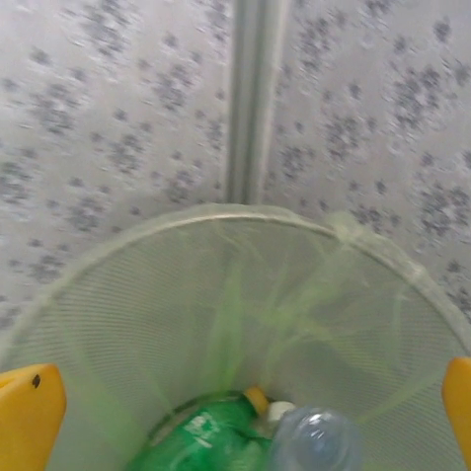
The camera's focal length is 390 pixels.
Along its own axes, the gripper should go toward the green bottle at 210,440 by 39 millimeters left and 271 millimeters down.
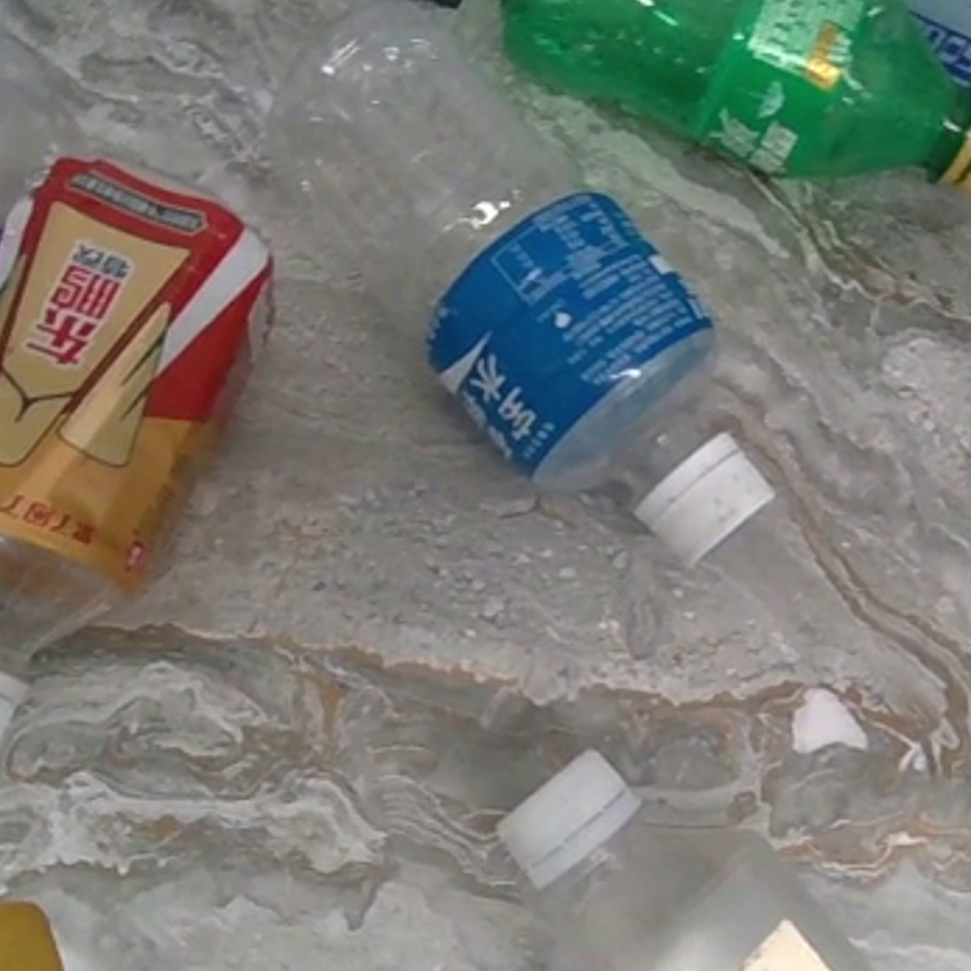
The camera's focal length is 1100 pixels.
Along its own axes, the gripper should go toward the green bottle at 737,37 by 37 millimeters right and 69 millimeters up.
